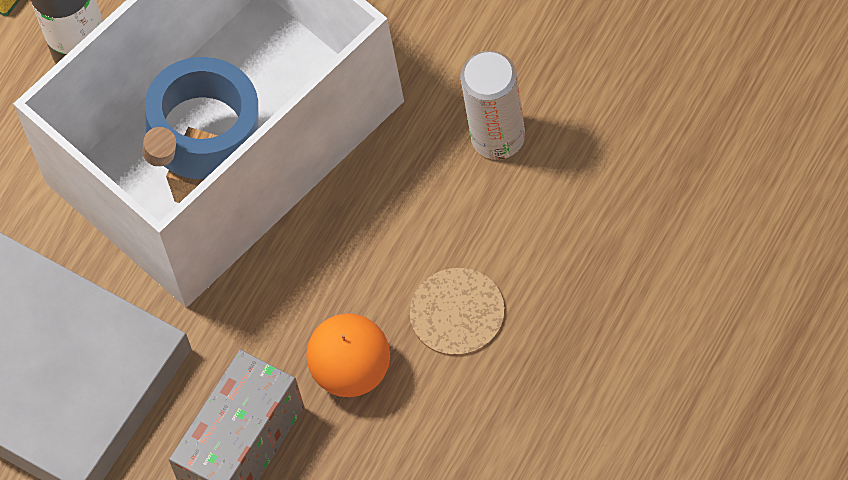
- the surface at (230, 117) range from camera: 3.72 meters.
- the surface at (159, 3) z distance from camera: 3.64 meters.
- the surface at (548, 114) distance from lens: 3.70 meters.
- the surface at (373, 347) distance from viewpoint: 3.54 meters.
